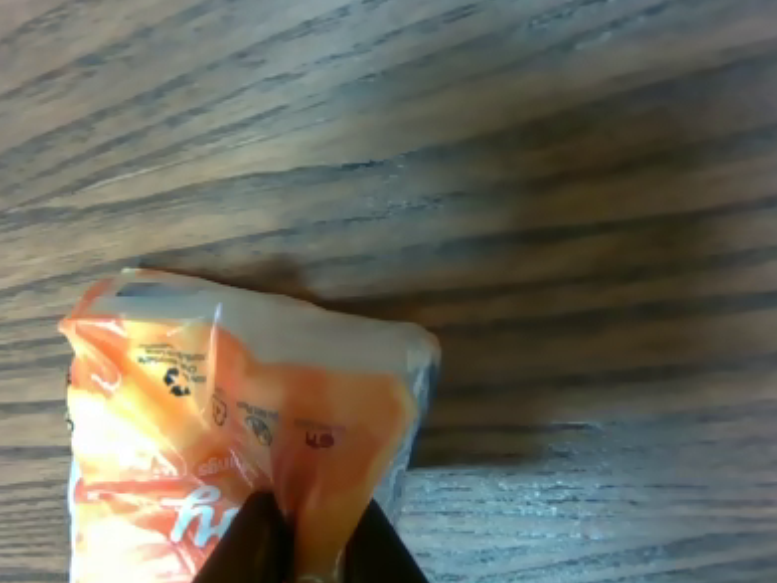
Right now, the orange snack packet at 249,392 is 2.4 centimeters from the gripper tips.
